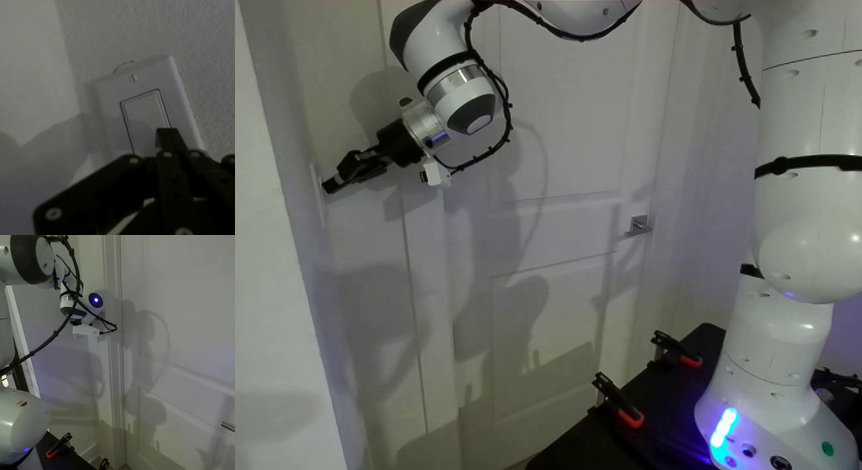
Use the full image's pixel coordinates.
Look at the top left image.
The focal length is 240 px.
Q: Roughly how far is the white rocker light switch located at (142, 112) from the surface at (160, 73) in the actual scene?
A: They're about 1.4 inches apart.
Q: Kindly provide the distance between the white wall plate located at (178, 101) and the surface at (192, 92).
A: 0.5 inches or so.
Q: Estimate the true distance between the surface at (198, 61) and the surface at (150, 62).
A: Estimated: 1.5 inches.
